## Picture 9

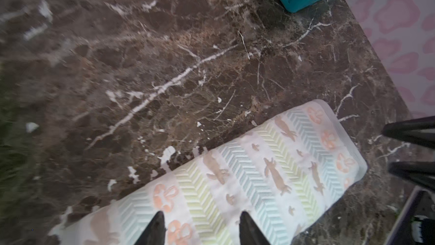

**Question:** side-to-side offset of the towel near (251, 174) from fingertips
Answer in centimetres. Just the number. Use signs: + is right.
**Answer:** +6.4

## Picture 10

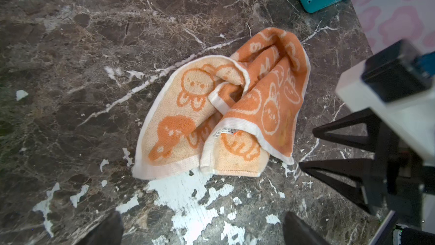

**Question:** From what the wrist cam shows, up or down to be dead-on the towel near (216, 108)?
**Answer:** up

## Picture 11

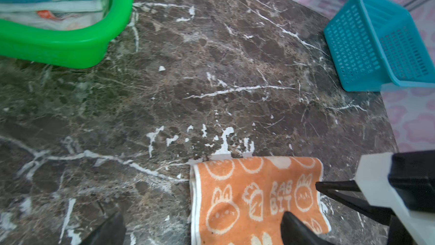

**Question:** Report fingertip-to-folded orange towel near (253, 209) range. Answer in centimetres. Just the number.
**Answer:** 18.8

